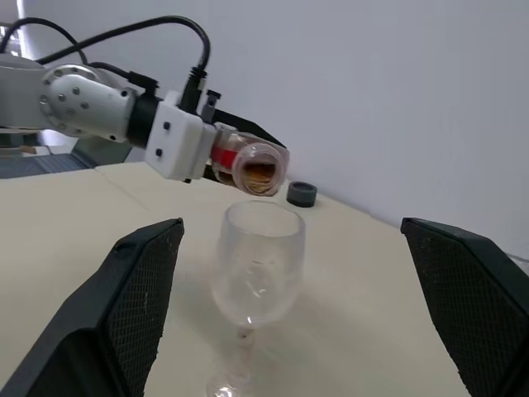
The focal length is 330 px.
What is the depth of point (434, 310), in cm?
8.6
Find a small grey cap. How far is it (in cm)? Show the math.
Location: (302, 193)
Endpoints: (287, 192), (315, 196)
Apparent size = sqrt((315 - 287)**2 + (196 - 192)**2) = 28 px
Real size ~ 5.9 cm
Distance = focal length * real size / apparent size = 330 * 5.9 / 28 = 69.5 cm
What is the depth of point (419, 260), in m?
0.09
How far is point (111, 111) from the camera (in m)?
0.25
